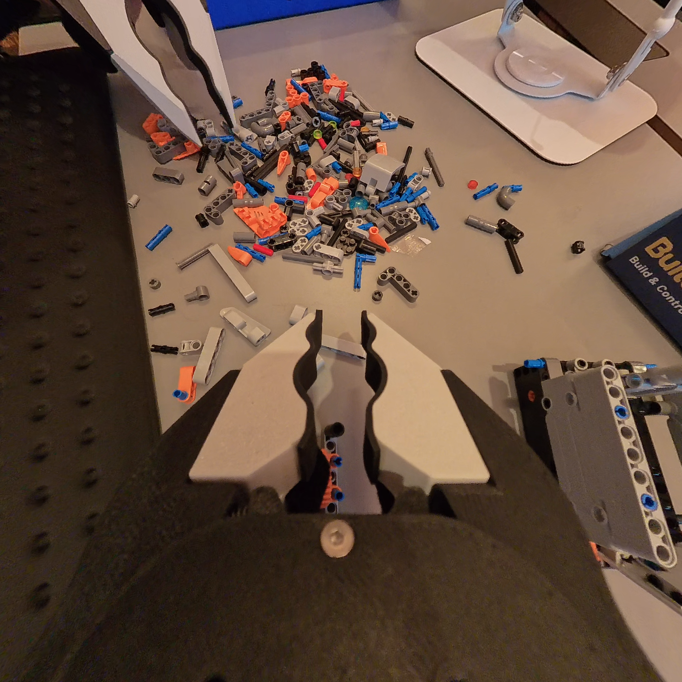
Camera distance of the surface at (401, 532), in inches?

Approx. 2.0 inches.

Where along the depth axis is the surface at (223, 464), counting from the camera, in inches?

Approx. 2.6 inches.

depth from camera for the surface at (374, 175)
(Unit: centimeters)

Approx. 23.3 centimeters.

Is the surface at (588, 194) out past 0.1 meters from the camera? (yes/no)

Yes.

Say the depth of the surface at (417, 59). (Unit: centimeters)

Approx. 31.6 centimeters.

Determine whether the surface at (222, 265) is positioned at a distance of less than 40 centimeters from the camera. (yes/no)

Yes.

